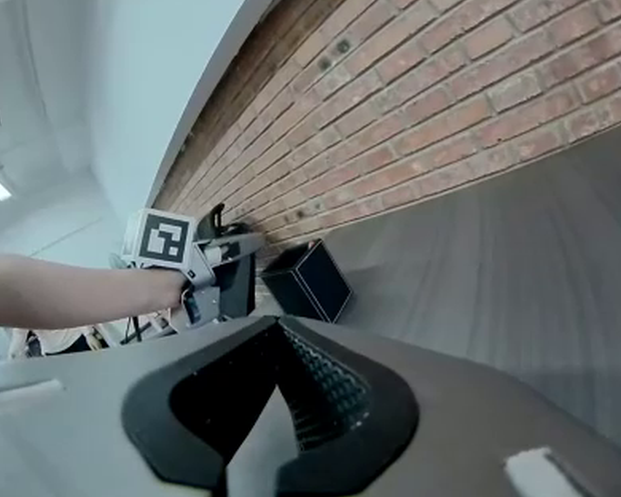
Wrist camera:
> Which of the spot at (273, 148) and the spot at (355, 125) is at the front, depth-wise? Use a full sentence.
Measured from the camera, the closer of the spot at (273, 148) and the spot at (355, 125) is the spot at (355, 125).
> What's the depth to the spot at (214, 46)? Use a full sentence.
From the look of it, the spot at (214, 46) is 49.6 cm from the camera.
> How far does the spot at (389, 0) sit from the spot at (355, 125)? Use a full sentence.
The spot at (355, 125) and the spot at (389, 0) sit about 31.4 cm from each other.
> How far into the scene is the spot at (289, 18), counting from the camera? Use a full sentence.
The camera is separated from the spot at (289, 18) by 46.4 cm.
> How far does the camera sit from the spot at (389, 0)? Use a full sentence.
The spot at (389, 0) appears at a camera distance of 34.1 cm.
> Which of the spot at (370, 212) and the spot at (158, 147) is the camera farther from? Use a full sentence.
Of the two, the spot at (370, 212) and the spot at (158, 147), the farther is the spot at (158, 147).
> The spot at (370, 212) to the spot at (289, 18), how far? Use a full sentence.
The actual distance between the spot at (370, 212) and the spot at (289, 18) is close to 61.4 cm.
